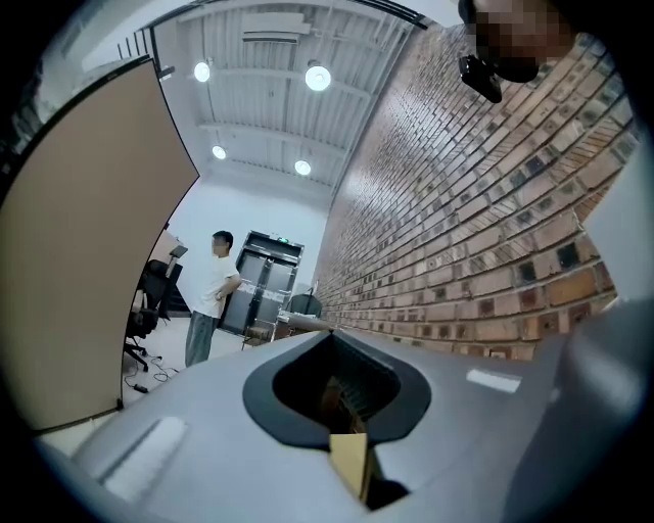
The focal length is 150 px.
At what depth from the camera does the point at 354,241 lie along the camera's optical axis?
5.187ft

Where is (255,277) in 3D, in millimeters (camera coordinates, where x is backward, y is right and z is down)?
(-4331, -2124, 554)

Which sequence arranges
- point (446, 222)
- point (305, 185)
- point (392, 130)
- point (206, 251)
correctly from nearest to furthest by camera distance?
1. point (446, 222)
2. point (392, 130)
3. point (206, 251)
4. point (305, 185)

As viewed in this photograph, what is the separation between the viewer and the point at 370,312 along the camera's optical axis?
0.864m

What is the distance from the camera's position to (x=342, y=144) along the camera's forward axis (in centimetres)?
411.0

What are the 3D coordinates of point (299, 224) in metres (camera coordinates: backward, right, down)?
(-5.100, -0.930, -1.173)

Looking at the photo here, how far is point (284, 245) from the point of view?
4.815 metres

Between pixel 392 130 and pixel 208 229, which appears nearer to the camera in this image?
pixel 392 130

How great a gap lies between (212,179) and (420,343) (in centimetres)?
705.4

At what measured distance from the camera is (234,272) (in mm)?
1331

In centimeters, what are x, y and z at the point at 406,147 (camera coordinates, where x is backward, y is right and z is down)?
(-90.2, 56.9, -80.6)

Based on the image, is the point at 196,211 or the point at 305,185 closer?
the point at 196,211

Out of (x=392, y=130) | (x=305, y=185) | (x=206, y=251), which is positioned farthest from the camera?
(x=305, y=185)

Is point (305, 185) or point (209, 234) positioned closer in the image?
point (209, 234)

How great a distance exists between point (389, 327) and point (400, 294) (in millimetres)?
159

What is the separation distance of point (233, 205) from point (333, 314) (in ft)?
16.587

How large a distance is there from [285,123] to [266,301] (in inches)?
210.29

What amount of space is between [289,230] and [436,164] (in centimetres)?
473.9

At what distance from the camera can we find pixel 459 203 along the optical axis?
43.4 cm

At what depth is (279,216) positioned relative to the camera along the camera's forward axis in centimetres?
498.3

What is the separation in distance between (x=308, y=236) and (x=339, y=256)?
320.4 cm

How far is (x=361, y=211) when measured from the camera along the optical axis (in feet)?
5.323

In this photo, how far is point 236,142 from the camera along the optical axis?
13.693ft
